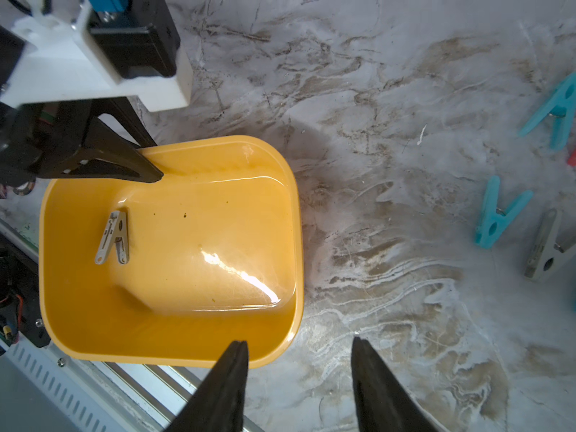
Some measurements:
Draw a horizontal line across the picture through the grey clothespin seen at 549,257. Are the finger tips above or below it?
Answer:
In the picture, the finger tips are below the grey clothespin seen at 549,257.
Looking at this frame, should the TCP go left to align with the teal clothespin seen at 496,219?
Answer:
No
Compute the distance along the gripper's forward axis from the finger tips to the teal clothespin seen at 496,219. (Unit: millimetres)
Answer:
112 mm along the approach axis.
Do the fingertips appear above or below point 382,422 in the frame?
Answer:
In the frame, the fingertips are above point 382,422.
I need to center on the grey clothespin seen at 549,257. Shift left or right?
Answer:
Right, I think.
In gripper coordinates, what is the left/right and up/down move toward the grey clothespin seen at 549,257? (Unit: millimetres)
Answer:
Shift 192 mm to the right and 24 mm down.
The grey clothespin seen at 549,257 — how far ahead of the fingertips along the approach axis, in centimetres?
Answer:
Estimated 9.4 cm.
